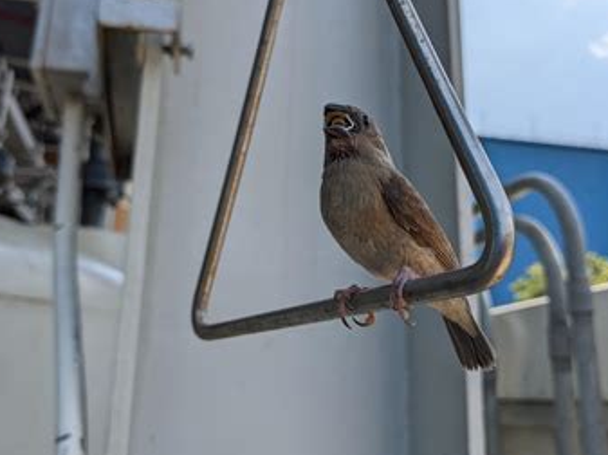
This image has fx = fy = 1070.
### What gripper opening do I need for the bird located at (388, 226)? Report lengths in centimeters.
3.4 cm

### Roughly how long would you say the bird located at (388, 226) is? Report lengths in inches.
4.3 in

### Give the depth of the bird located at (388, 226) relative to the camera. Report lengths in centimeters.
38.5 cm

